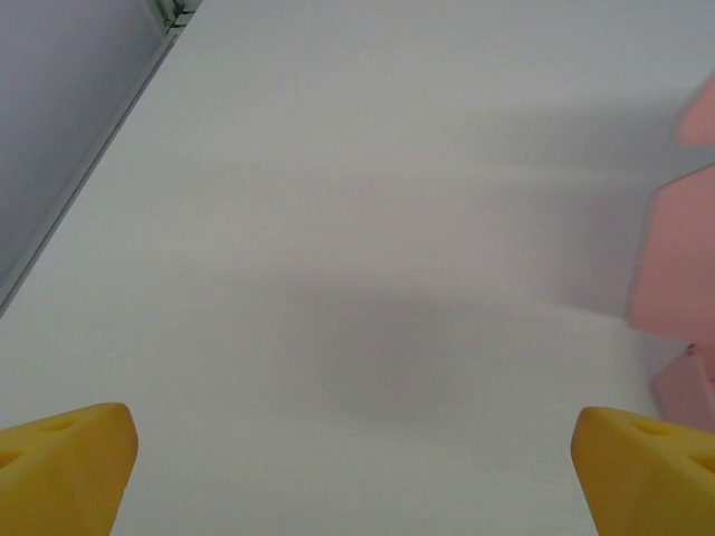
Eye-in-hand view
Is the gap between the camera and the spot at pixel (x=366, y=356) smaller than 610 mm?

yes

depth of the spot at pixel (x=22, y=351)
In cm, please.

30.2

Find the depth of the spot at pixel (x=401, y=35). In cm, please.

41.8

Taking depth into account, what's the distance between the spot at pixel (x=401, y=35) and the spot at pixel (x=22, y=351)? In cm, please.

41.1

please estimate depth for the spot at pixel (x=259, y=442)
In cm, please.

25.2

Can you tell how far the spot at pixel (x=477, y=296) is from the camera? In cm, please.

28.0

